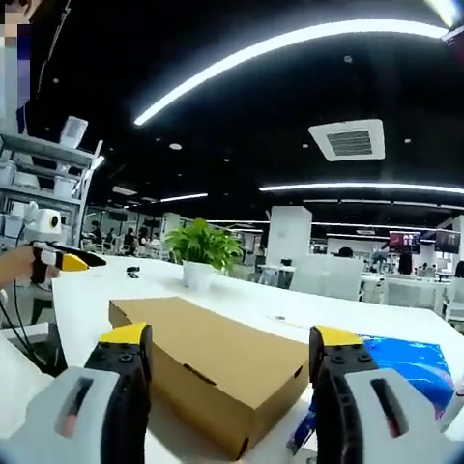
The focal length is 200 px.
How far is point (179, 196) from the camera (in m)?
5.519
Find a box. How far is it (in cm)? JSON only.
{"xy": [228, 376], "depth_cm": 15.0}
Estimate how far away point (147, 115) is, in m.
2.294
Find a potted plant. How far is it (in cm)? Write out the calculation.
Location: (204, 248)
Edges: (183, 263), (233, 238)
Apparent span = √((233 − 183)² + (263 − 238)²) = 56 px
Actual span ≈ 26.4 cm
Distance from the camera = focal length × actual span / apparent span = 200 × 26.4 / 56 = 94.3 cm
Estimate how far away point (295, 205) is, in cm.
536.6
